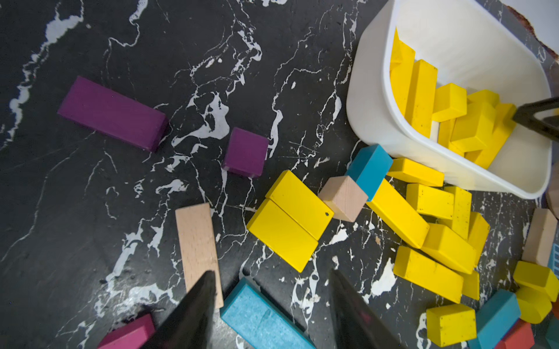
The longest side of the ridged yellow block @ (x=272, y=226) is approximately 0.061 m.
